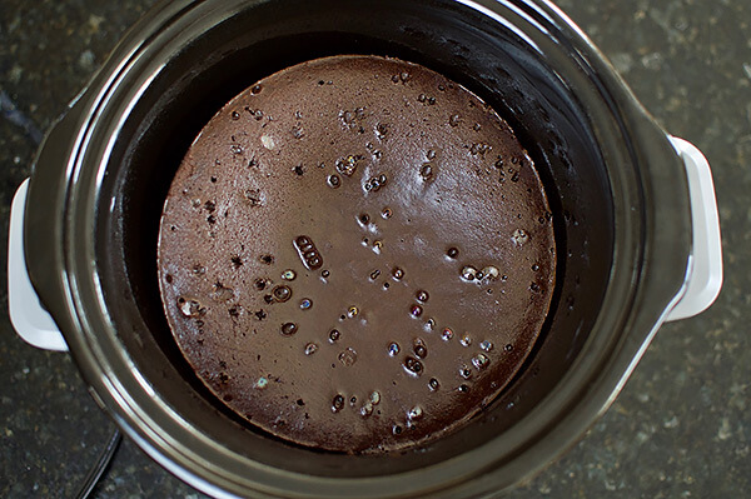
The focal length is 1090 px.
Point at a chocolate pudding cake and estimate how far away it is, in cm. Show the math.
Location: (357, 254)
Edges: (237, 412), (477, 96)
Size in the image = √((477 - 237)² + (412 - 96)²) = 397 px
Actual size ≈ 19.7 cm
Distance = focal length · actual size / size in the image = 1090 · 19.7 / 397 = 54.1 cm
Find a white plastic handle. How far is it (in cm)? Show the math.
Location: (702, 236)
Edges: (692, 144), (701, 312)
Size in the image = √((701 - 692)² + (312 - 144)²) = 168 px
Actual size ≈ 7.5 cm
Distance = focal length · actual size / size in the image = 1090 · 7.5 / 168 = 48.7 cm
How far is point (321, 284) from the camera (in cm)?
53.5
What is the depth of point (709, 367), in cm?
65.4
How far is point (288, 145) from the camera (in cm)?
54.9
